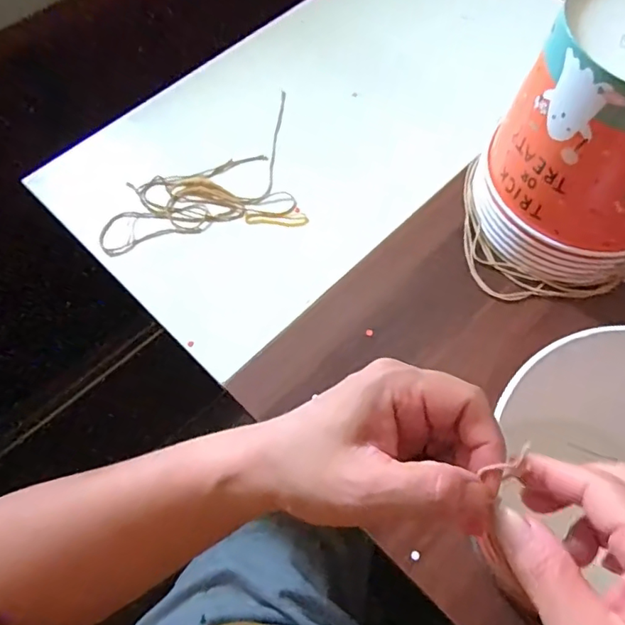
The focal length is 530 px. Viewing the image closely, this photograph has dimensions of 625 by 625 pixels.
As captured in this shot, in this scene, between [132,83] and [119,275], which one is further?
[132,83]

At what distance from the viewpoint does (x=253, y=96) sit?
1.921 ft

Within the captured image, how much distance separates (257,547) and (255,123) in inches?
17.65

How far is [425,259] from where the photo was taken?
452 mm

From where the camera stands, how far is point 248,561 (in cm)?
52.7

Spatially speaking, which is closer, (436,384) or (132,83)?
(436,384)

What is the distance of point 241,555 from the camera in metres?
0.534

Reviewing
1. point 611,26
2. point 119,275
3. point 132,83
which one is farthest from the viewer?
point 132,83

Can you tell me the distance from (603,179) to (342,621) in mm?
454

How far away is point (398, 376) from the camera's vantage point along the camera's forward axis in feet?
0.752

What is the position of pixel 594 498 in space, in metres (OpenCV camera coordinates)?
(0.109, 0.072, 0.199)

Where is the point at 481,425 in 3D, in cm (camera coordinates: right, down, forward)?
(7.3, 4.8, 22.3)

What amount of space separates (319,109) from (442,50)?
0.154 meters

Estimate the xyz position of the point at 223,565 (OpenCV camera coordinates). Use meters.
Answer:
(-0.084, 0.243, 0.519)

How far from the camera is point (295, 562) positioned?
518mm

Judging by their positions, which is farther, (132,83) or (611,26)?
(132,83)

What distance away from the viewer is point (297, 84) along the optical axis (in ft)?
1.783

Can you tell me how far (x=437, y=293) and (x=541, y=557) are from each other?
264mm

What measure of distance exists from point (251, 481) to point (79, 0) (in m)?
0.716

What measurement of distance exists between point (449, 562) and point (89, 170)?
45.8 cm

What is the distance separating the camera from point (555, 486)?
216 millimetres

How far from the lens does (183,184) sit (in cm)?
49.2

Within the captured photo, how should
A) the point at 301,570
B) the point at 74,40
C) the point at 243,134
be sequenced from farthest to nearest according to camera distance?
the point at 74,40 → the point at 243,134 → the point at 301,570
